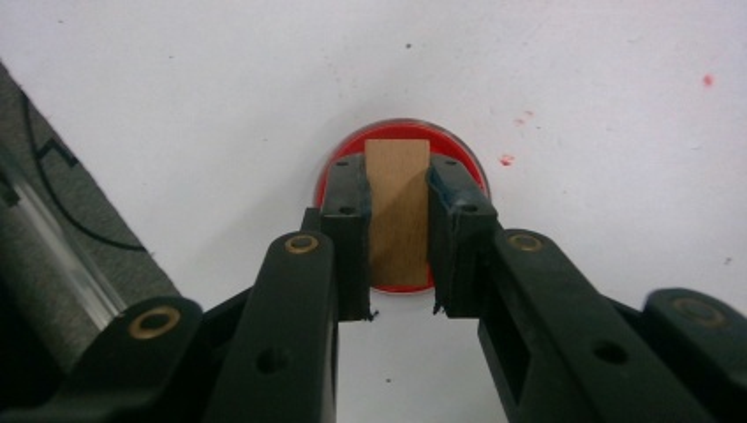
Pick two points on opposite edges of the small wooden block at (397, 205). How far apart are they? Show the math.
True size: about 3.8 cm
Opposite edges: (397, 140), (397, 284)
Apparent size = 284 - 140 = 144 px
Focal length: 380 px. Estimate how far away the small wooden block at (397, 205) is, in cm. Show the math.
Depth = focal length * true size / apparent size = 380 * 3.8 / 144 = 10.0 cm
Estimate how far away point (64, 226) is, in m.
1.013
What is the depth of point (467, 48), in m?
0.179
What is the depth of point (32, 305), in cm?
102.1
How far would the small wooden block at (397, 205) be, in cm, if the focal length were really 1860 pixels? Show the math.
Depth = focal length * true size / apparent size = 1860 * 3.8 / 144 = 49.1 cm
